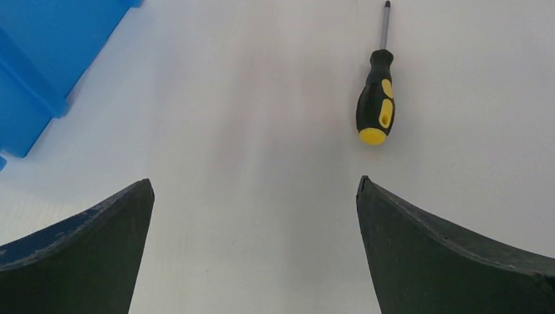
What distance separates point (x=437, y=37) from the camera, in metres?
0.312 m

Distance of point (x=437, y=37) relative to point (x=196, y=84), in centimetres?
20.9 cm

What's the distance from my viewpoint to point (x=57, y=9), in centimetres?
25.8 cm

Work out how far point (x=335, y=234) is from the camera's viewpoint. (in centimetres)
23.4 cm

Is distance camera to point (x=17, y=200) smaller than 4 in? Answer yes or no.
no

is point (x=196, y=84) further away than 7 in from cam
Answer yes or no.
yes

